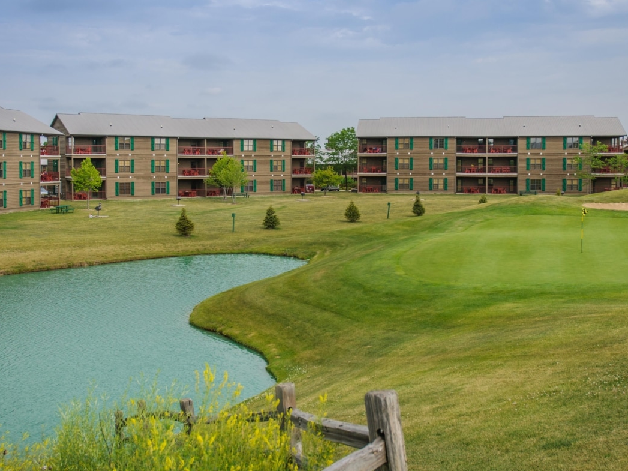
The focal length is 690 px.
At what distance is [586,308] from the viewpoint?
19.0m

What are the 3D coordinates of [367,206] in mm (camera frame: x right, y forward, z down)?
(5783, 74841, -3120)

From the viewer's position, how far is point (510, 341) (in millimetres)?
16569

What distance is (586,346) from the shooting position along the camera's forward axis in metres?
14.3

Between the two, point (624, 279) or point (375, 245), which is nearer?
point (624, 279)

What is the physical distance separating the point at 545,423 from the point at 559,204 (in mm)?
40743

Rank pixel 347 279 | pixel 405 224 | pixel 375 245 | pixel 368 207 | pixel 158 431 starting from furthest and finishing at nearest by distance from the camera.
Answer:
pixel 368 207
pixel 405 224
pixel 375 245
pixel 347 279
pixel 158 431

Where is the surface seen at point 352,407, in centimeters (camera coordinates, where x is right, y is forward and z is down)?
(77, 1357, 339)

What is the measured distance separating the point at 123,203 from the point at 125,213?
38.5 ft

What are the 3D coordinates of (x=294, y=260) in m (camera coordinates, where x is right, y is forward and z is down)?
(-1.29, 46.24, 1.65)

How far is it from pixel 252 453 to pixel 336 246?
132ft

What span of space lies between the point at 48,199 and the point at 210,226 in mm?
27091

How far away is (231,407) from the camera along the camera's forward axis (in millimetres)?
9648

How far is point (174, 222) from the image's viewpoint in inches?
2435

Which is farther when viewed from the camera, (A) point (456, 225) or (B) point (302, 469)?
(A) point (456, 225)

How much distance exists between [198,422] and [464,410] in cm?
524

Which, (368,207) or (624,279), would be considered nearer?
(624,279)

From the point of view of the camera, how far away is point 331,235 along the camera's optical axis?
5090 cm

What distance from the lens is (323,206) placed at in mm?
74773

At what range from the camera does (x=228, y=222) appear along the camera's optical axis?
206 ft

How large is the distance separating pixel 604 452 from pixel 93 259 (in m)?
41.0

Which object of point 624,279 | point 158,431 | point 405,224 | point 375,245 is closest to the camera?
point 158,431

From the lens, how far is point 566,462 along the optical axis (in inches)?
345
